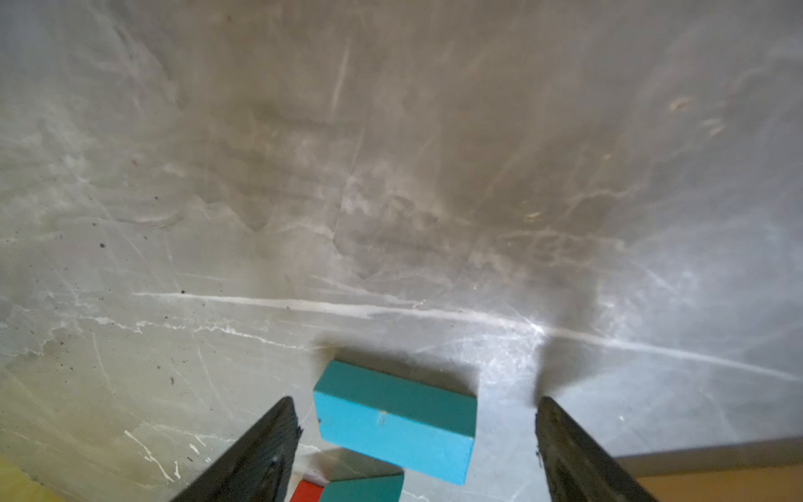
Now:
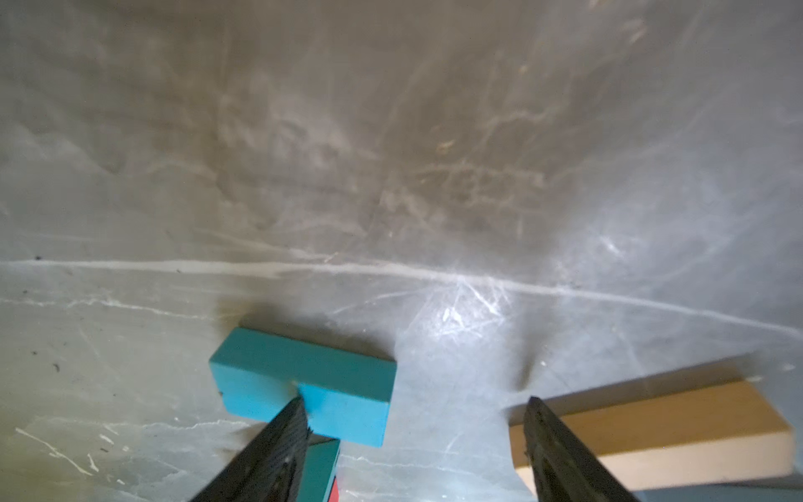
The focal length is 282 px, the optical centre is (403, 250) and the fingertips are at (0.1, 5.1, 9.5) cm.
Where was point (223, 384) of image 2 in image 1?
[322, 411]
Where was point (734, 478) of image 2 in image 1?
out of view
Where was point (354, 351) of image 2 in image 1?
[437, 387]
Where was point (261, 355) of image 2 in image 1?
[350, 386]
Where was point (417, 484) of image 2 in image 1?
out of view
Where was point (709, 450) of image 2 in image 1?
out of view
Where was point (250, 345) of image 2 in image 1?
[345, 376]
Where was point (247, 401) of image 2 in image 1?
[340, 429]
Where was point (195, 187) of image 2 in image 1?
[315, 243]
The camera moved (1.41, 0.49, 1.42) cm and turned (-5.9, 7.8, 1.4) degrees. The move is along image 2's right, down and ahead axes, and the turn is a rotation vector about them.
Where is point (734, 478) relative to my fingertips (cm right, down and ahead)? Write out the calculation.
Same point in image 1: out of view, so can't triangulate
Estimated depth ≈ 8.8 cm
Right of the camera ≈ 10.3 cm
Down from the camera ≈ 6.7 cm
Offset = (right, down, depth) − fingertips = (10.3, 6.7, 8.8) − (0.1, 5.1, 9.5) = (10.2, 1.6, -0.7) cm
Is that point where the fingertips would close? no
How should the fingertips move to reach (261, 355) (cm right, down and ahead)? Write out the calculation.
Same point in image 1: (350, 386)
Lens distortion: small
Without the rotation = (350, 386) rotated by (5.9, -7.8, -1.4) degrees = (315, 357)
Shift in x = 315 − 261 = 54 px
Pixels from centre = 315 − 403 = -88 px
Depth = (focal length × move right − pixels from centre × move ahead) ÷ shift = (282 × 1.41 − (-88) × 1.42) ÷ 54 = (397.62 − (-124.96)) ÷ 54 = 522.58 ÷ 54 = 9.7 cm
Right of the camera ≈ -4.9 cm
Down from the camera ≈ 3.4 cm
Offset = (right, down, depth) − fingertips = (-4.9, 3.4, 9.7) − (0.1, 5.1, 9.5) = (-5.0, -1.7, 0.2) cm
Is that point where the fingertips would close? maybe
